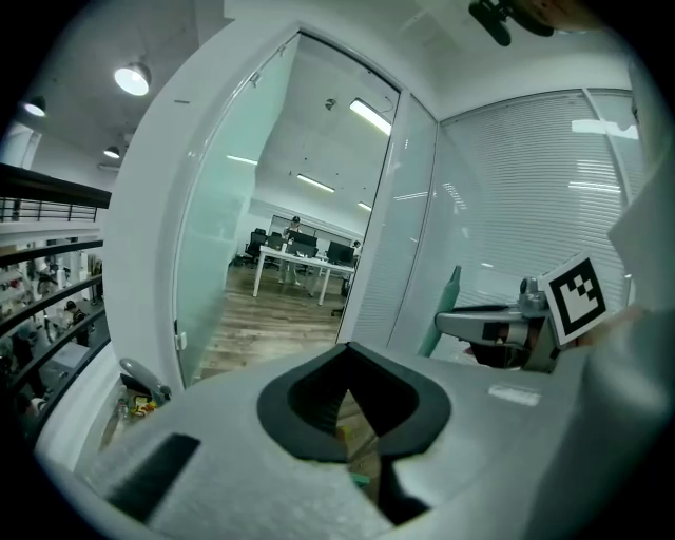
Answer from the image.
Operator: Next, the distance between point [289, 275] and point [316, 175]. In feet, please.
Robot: Going straight from point [289, 275] to point [316, 175] covers 10.1 feet.
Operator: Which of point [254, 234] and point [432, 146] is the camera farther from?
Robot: Of point [254, 234] and point [432, 146], the one sitting further away is point [254, 234].
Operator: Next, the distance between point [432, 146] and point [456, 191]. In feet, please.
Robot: The 3D distance between point [432, 146] and point [456, 191] comes to 1.6 feet.
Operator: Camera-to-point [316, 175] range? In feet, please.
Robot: Point [316, 175] sits 14.4 feet from the camera.
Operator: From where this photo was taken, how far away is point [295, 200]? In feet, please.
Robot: The image puts point [295, 200] at a depth of 14.4 feet.
